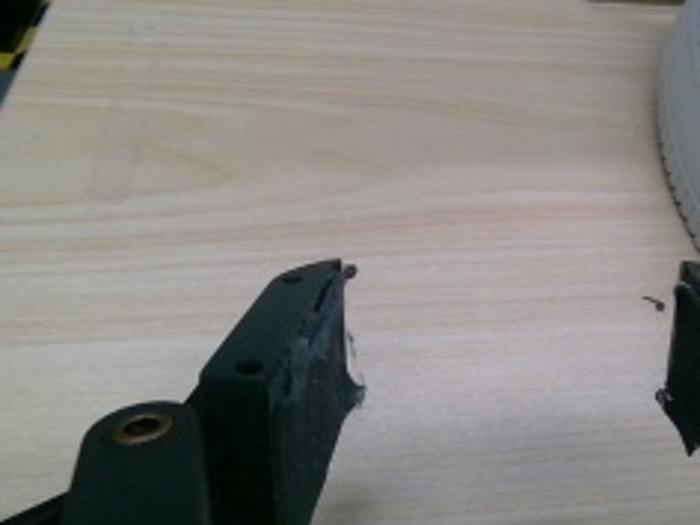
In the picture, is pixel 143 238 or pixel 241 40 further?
pixel 241 40

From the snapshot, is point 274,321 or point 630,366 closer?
point 274,321

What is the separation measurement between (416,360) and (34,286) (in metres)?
0.082

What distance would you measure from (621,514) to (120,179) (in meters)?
0.137

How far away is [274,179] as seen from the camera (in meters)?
0.169

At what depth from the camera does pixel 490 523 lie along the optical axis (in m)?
0.111

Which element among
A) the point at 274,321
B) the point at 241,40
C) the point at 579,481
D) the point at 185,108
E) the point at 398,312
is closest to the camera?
the point at 274,321

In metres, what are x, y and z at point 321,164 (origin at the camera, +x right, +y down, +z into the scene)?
(-0.006, -0.025, 0.172)

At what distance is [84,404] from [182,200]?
55mm

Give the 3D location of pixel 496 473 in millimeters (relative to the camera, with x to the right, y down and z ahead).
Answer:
(28, 40, 117)

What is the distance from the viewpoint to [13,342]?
138 millimetres

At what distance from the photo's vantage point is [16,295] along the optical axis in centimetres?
14.6

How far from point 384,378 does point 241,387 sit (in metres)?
0.065

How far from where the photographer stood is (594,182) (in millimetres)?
169

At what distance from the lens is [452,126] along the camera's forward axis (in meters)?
0.184

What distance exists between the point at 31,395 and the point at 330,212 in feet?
0.239

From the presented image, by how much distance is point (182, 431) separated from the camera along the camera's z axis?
0.221 ft

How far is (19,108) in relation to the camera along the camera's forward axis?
18.6 cm

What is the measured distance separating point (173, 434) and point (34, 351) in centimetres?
8.2

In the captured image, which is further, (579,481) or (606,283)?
(606,283)

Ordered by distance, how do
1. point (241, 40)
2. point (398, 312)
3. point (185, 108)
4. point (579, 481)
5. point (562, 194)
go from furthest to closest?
point (241, 40) > point (185, 108) > point (562, 194) > point (398, 312) > point (579, 481)

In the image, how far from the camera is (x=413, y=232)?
0.514ft

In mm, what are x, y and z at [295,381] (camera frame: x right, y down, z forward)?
(-6, 14, 77)
